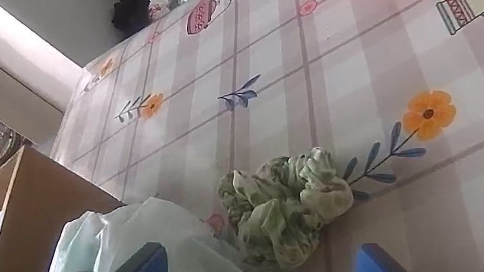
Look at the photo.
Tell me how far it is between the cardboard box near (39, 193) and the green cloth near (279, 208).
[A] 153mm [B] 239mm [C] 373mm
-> [B]
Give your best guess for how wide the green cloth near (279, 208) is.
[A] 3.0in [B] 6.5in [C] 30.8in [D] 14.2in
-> [A]
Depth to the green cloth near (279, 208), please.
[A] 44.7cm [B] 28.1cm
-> [B]
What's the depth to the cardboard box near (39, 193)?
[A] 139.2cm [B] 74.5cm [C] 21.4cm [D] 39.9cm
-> [D]
